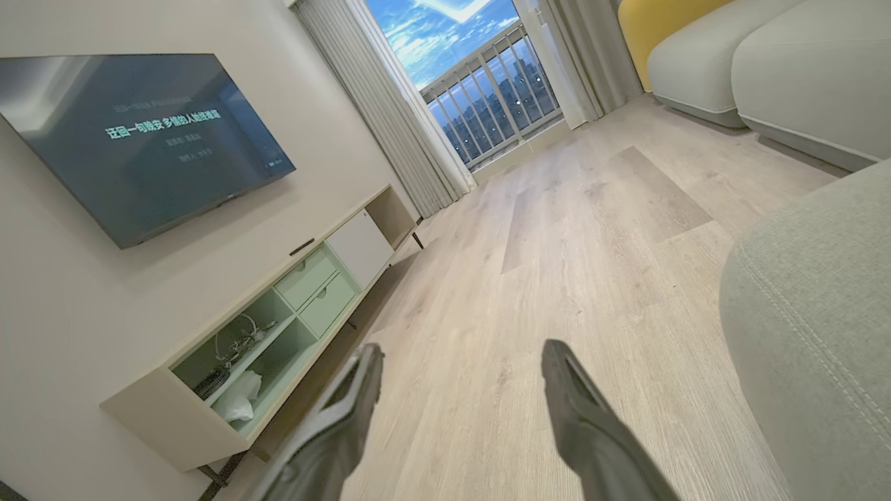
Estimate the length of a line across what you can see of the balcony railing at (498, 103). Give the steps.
Real span ≈ 89.1 cm
Endpoints: (469, 57), (522, 140)
Span in the image = sqrt((522 - 469)^2 + (140 - 57)^2) = 98 px
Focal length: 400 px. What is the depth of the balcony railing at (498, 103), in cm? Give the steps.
Distance from the camera = focal length * real span / span in the image = 400 * 89.1 / 98 = 363.7 cm
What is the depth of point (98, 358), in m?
1.298
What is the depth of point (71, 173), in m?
1.360
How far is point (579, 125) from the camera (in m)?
3.594
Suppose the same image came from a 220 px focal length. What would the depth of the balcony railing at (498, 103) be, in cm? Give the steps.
Distance from the camera = focal length * real span / span in the image = 220 * 89.1 / 98 = 200.0 cm
